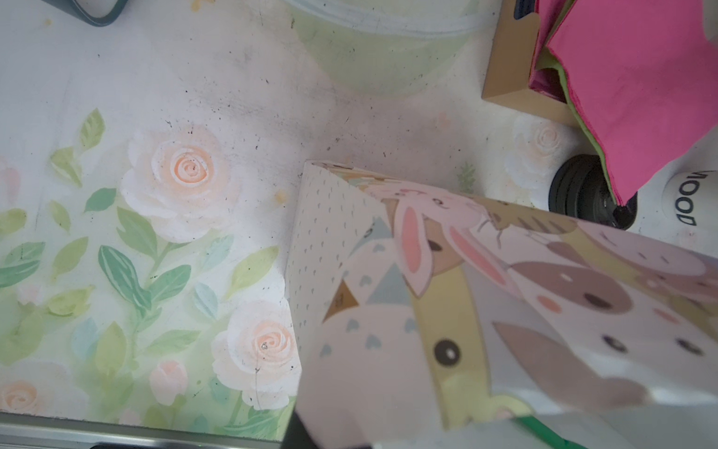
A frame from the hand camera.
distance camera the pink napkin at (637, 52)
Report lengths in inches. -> 13.4
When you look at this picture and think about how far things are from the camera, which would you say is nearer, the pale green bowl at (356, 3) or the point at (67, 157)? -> point at (67, 157)
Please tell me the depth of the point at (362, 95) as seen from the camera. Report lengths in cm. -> 29.3
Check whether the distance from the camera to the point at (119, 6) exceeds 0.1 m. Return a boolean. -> True
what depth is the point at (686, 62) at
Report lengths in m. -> 0.362
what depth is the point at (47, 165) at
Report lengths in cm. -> 22.1
